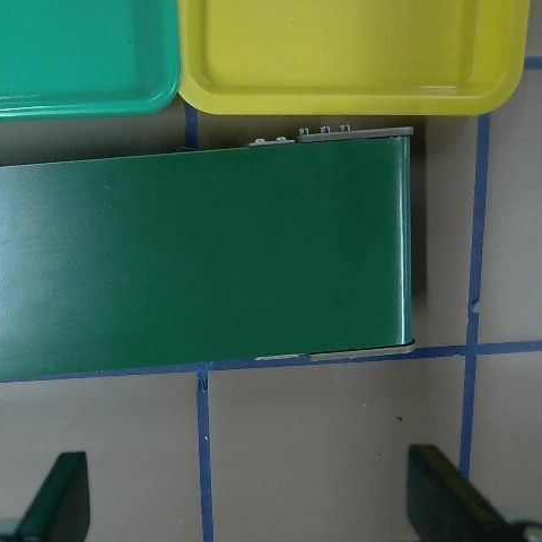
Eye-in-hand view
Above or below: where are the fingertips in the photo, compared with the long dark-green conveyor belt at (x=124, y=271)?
below
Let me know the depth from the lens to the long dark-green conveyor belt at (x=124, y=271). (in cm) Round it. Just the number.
37
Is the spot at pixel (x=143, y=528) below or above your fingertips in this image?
below
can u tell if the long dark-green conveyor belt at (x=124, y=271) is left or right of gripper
left
